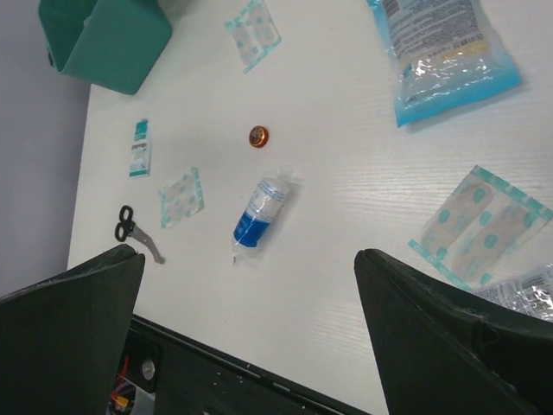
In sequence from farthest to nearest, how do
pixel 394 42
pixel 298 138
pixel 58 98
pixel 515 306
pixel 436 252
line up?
pixel 58 98
pixel 298 138
pixel 394 42
pixel 436 252
pixel 515 306

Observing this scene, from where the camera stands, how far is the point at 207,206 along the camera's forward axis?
499 millimetres

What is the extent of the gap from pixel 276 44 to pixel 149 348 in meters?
0.453

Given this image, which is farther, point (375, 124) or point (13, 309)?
point (375, 124)

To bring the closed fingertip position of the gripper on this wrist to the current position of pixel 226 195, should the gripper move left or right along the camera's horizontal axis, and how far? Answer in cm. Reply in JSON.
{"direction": "left", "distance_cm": 5.3}

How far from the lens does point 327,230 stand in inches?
15.33

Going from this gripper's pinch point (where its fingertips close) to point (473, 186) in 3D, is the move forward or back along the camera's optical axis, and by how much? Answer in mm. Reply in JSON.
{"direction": "forward", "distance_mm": 164}

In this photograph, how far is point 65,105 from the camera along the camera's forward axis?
755mm

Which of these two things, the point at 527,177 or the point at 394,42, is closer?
the point at 527,177

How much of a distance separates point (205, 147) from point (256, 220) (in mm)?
161

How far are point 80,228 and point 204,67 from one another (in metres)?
0.413

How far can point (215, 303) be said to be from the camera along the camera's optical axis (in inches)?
18.65

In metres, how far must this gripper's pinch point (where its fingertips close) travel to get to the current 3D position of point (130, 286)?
0.046

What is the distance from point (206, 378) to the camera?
46.8cm

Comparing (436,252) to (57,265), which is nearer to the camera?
(436,252)

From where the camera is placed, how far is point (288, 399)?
39.3 cm

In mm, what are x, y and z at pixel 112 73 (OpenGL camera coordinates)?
(-263, 215, -580)

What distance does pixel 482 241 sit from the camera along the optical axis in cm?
30.6

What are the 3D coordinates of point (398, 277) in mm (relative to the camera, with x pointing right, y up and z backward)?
(35, -20, -109)

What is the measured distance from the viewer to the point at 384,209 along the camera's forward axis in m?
0.356

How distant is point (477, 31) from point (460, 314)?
1.016 ft

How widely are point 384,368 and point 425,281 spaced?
35mm

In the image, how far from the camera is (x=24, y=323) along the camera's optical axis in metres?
0.071

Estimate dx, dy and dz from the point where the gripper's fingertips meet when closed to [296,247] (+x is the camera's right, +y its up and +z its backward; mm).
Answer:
(33, -26, -260)

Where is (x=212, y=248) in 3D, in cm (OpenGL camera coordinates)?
(-8.5, -5.4, -48.7)

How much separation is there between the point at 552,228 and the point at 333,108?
0.721 feet

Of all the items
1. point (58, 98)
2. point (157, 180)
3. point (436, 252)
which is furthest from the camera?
point (58, 98)
